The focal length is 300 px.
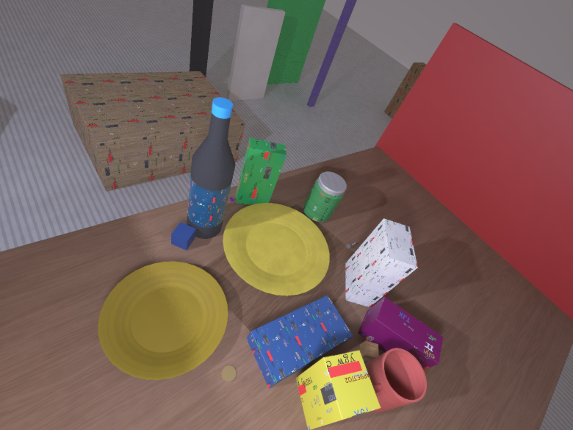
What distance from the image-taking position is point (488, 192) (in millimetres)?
891

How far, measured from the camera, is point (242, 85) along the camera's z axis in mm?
2462

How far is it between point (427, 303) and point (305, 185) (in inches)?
17.17

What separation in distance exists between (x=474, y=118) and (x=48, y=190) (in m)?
1.850

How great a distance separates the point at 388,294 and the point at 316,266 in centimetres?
18.8

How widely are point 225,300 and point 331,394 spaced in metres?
0.239

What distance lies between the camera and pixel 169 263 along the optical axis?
0.553 m

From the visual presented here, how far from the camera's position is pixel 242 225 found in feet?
2.225

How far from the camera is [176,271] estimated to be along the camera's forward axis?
0.555 metres

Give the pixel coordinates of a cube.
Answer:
[183,236]

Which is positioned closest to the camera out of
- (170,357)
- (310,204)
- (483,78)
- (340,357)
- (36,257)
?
(340,357)

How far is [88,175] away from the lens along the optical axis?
1.604 m

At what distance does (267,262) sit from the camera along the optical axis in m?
0.641

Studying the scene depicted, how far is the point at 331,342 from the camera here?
53.1cm

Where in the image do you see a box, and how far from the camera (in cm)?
(297, 339), 51.5 cm

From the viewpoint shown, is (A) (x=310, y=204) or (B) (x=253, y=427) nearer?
(B) (x=253, y=427)

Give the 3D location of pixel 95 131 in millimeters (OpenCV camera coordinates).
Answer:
(-899, -393, 1387)

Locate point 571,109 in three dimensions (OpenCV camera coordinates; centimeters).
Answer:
(67.4, -25.0, 70.5)

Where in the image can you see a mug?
(398, 377)

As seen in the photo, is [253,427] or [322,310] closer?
[253,427]
